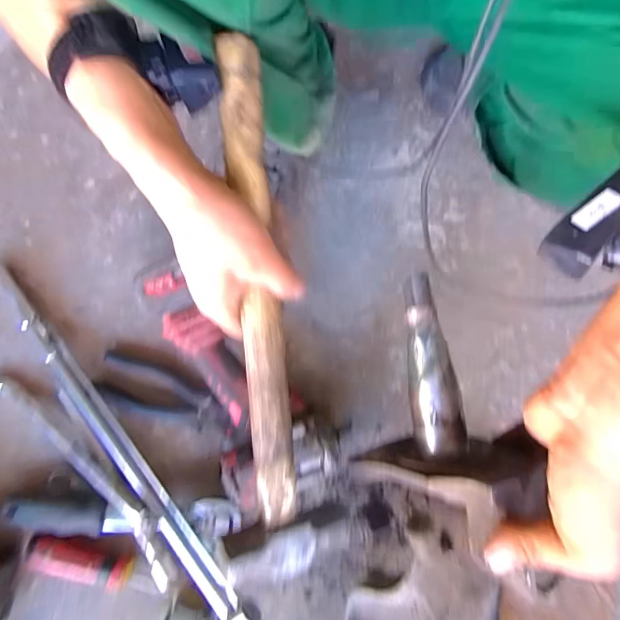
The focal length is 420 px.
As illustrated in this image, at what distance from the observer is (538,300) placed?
51.2cm

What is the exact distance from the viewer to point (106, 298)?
0.496 meters

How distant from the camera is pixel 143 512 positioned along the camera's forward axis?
0.418m

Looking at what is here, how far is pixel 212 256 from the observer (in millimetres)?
283

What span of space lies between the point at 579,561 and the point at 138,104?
0.367 m

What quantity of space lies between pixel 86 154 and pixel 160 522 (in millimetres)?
442

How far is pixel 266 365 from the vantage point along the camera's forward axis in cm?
31.6

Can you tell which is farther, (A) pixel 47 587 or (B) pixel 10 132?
(B) pixel 10 132

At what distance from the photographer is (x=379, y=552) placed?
46.3cm

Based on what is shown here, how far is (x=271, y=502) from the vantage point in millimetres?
323

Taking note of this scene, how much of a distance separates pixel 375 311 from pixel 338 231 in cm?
11.0

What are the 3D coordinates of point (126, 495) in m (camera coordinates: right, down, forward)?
(-0.183, 0.185, 0.421)

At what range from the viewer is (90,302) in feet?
1.611

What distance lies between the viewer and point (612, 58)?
0.275 meters

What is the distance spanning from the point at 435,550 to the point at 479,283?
0.316 meters

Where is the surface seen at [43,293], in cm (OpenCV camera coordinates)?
(-30.8, -1.9, 48.7)

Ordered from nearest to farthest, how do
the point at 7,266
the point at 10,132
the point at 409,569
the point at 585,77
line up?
1. the point at 585,77
2. the point at 409,569
3. the point at 7,266
4. the point at 10,132

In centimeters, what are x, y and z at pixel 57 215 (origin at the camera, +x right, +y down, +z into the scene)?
(-30.8, -11.6, 51.5)

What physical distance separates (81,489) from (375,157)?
0.514 m

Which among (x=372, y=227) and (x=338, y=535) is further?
(x=372, y=227)

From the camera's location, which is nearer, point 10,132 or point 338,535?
point 338,535

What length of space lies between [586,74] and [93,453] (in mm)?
541

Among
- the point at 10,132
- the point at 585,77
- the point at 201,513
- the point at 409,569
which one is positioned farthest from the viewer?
the point at 10,132
